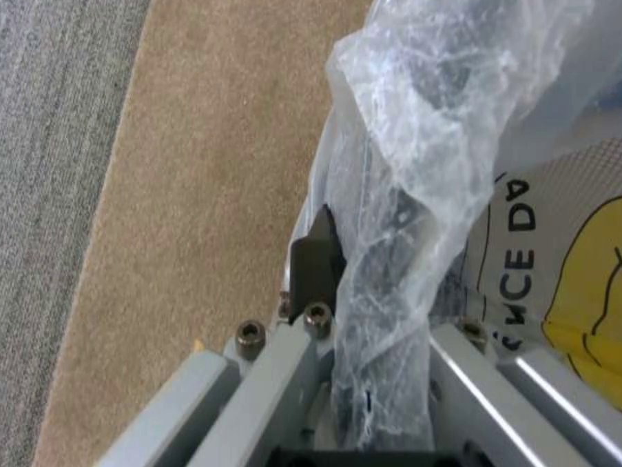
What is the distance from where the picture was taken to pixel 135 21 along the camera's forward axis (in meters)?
0.481

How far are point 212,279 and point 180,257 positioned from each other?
46mm

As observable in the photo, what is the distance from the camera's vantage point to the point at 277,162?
41.9cm

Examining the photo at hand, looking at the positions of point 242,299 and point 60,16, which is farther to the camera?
point 60,16

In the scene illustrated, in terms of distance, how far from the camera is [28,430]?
15.20 inches

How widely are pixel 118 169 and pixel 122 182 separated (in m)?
0.015

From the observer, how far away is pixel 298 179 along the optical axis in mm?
415

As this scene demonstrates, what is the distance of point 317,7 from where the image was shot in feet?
1.573

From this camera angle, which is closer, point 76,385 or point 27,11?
point 76,385

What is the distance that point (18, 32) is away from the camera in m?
0.491

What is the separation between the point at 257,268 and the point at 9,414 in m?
0.327

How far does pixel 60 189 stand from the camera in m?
0.435

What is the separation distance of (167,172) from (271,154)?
13.4cm

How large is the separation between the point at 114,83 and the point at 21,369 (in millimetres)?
300

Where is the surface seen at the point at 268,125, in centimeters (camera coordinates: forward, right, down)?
(42.9, -5.4, -10.4)

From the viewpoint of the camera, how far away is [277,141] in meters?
0.426

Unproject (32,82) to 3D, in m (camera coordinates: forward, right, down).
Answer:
(0.468, -0.400, -0.163)

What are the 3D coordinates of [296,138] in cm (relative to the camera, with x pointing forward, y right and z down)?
(42.8, -1.8, -9.1)

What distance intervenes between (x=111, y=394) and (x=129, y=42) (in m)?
0.359

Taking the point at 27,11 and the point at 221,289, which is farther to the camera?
the point at 27,11

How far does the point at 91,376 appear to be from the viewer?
0.387m
